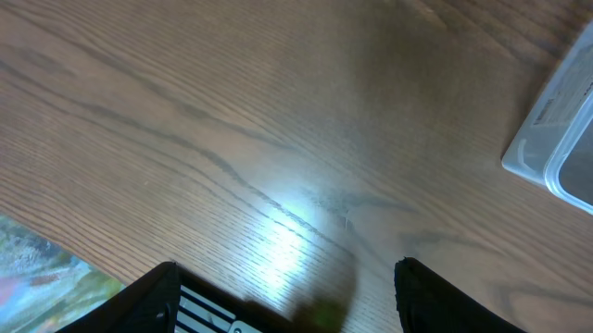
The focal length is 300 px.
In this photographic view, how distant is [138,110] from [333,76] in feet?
0.776

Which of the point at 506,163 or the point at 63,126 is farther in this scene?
the point at 63,126

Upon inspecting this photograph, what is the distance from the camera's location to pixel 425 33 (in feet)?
1.006

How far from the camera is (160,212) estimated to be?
0.375 metres

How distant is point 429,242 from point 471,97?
0.160 meters

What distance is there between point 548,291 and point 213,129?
0.408m

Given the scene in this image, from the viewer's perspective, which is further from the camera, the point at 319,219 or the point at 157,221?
the point at 157,221

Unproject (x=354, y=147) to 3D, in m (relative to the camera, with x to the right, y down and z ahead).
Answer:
(0.061, -0.022, 0.331)

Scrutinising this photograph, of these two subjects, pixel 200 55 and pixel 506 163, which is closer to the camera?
pixel 506 163

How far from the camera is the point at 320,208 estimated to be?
1.129ft

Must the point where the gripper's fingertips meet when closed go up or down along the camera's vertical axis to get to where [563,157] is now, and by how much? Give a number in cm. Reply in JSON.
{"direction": "up", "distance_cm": 4.1}

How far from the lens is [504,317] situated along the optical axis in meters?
0.326

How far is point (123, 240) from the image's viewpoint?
38.7 centimetres

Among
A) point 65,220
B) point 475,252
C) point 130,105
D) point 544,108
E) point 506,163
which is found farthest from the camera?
point 65,220

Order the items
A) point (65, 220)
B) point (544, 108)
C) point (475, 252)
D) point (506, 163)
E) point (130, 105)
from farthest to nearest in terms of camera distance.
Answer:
point (65, 220) > point (130, 105) > point (475, 252) > point (506, 163) > point (544, 108)

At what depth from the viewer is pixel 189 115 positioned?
0.354 meters

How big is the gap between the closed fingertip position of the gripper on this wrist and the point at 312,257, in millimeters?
267

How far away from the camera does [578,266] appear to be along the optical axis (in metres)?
0.310

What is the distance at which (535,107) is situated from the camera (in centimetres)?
29.6

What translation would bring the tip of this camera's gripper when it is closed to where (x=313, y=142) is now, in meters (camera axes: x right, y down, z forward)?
(0.018, -0.061, 0.241)

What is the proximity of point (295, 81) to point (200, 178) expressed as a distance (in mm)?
160

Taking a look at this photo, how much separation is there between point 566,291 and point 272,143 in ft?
1.151

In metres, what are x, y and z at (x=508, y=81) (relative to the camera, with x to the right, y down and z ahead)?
(0.211, -0.086, 0.300)

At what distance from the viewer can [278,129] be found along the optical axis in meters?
0.341

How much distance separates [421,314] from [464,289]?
304 millimetres

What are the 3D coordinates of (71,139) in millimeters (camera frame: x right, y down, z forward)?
(-291, -36, 382)

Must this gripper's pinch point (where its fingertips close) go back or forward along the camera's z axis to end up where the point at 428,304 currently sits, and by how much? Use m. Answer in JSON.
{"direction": "back", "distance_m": 0.019}
